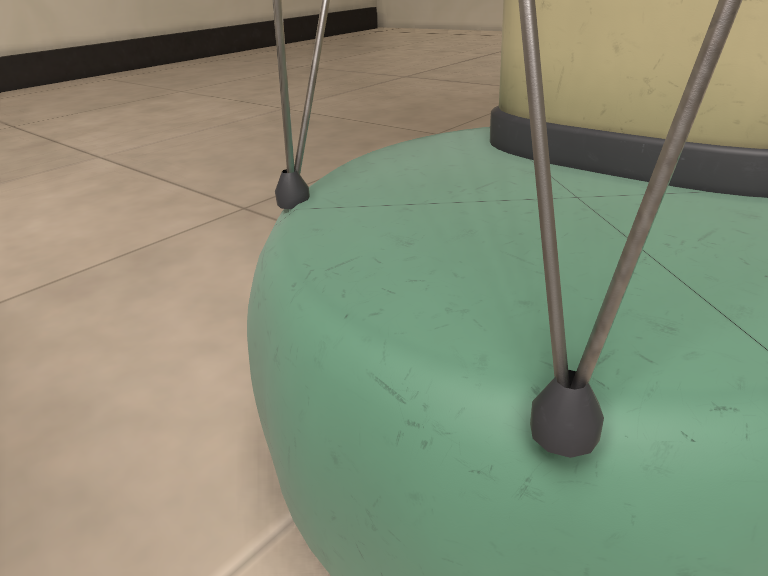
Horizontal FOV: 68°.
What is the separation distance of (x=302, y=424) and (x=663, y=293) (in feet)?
0.71

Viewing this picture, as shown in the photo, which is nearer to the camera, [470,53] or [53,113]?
[53,113]

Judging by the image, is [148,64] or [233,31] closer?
[148,64]

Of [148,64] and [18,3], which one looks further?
[148,64]

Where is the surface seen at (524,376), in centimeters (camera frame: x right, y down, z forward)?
(6.5, 4.1, 26.4)

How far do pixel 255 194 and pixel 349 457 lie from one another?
89.0 cm

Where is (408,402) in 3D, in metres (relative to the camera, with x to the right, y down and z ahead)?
(0.012, 0.056, 0.279)

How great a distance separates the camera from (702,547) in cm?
24.3

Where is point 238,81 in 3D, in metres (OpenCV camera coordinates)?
(-0.586, -0.832, 2.281)

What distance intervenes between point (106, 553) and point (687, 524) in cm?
41.0

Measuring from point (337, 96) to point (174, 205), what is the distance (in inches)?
38.96

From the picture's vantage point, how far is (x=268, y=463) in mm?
509

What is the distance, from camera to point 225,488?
1.599 ft

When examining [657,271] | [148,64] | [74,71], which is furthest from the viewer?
[148,64]

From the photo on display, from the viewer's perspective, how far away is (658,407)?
247 mm

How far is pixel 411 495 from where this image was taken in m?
0.28

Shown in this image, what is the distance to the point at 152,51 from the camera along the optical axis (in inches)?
108.87

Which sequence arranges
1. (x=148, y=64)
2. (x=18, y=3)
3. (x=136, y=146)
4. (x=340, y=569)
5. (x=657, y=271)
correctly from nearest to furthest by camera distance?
1. (x=657, y=271)
2. (x=340, y=569)
3. (x=136, y=146)
4. (x=18, y=3)
5. (x=148, y=64)

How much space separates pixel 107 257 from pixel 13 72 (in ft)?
6.63

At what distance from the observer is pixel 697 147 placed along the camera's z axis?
1.402ft

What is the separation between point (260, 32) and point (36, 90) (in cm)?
127.4

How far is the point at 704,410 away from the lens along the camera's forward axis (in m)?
0.24

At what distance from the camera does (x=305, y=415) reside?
0.33 meters
